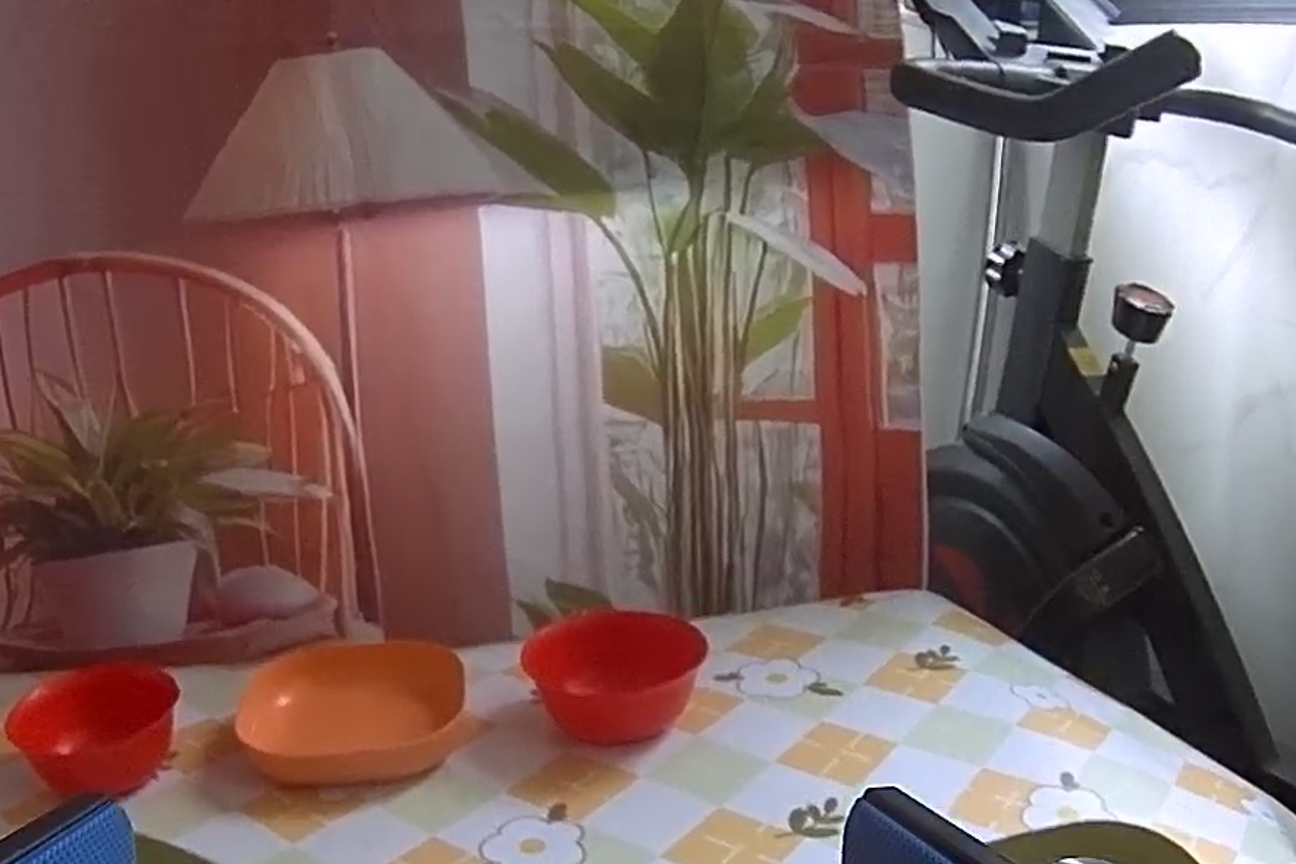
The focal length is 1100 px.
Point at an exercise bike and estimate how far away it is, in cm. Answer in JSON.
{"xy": [1056, 531], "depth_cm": 90.5}
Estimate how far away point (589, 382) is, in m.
0.899
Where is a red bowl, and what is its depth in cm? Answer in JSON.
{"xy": [631, 652], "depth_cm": 71.8}
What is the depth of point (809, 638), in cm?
77.3
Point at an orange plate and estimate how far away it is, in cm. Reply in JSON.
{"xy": [338, 710], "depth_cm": 73.2}
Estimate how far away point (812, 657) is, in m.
0.740
